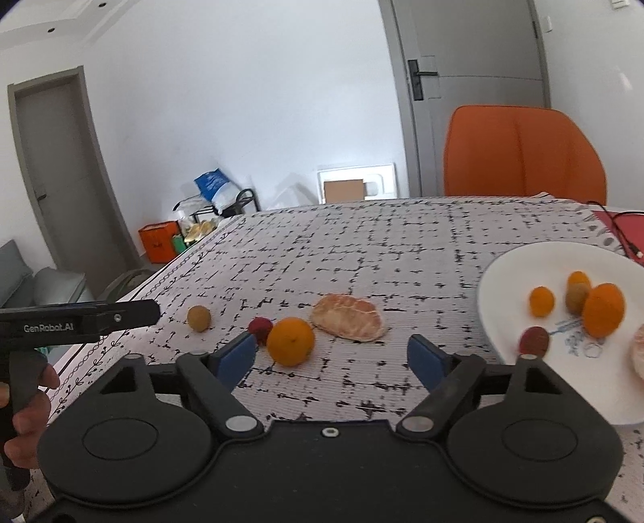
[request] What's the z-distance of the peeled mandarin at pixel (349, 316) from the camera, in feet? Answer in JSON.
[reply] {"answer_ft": 0.8}
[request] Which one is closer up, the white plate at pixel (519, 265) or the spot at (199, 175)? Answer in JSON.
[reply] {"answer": "white plate at pixel (519, 265)"}
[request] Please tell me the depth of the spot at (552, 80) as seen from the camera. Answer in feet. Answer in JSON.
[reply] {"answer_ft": 3.4}
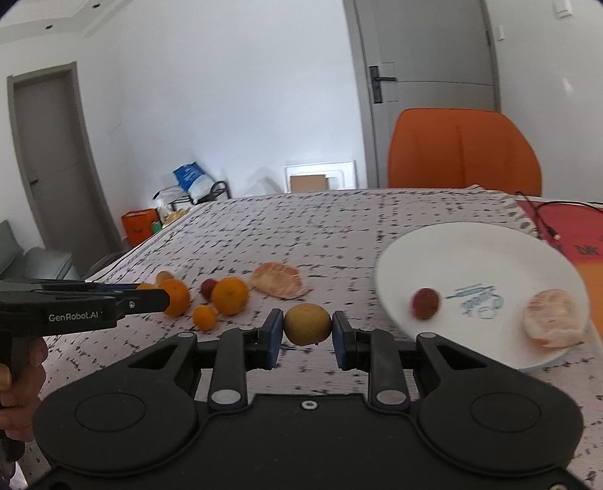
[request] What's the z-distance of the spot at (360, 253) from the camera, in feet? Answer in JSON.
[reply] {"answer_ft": 1.1}
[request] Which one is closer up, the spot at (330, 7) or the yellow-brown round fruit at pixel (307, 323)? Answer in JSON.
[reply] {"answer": "yellow-brown round fruit at pixel (307, 323)"}
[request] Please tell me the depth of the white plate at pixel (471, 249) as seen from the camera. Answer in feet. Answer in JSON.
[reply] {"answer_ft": 0.9}
